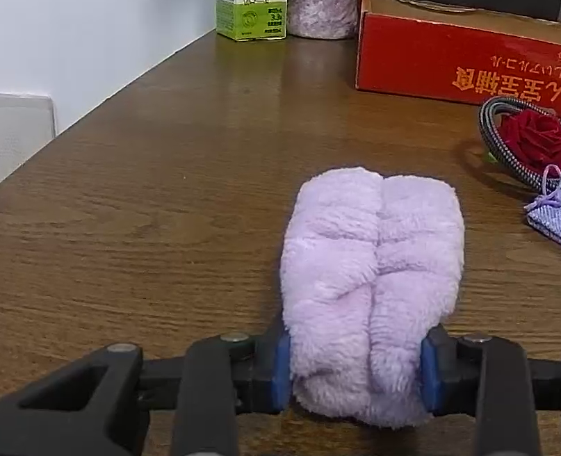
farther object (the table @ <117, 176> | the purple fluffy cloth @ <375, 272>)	The table
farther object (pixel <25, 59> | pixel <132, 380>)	Pixel <25, 59>
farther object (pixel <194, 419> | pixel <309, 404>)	Pixel <309, 404>
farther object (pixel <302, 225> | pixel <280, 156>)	Pixel <280, 156>
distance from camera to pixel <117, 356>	9.8 centimetres
